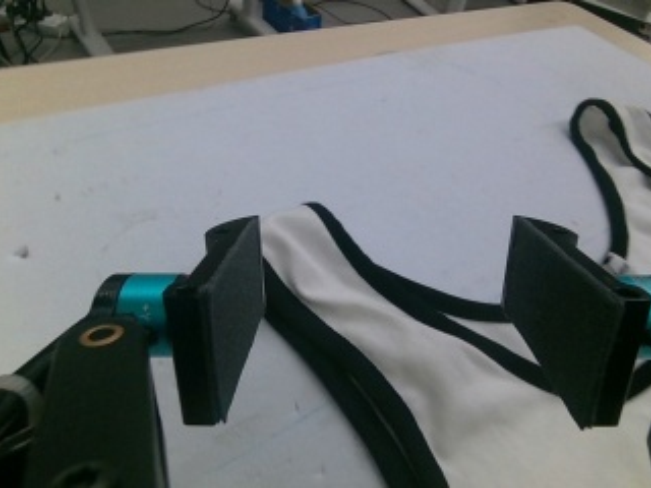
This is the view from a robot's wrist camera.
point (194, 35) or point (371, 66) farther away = Point (194, 35)
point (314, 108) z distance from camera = 27.9cm
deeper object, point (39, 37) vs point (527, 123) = Point (39, 37)
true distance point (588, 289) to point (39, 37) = 193.1cm
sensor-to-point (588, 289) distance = 7.8cm
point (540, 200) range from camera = 24.9cm
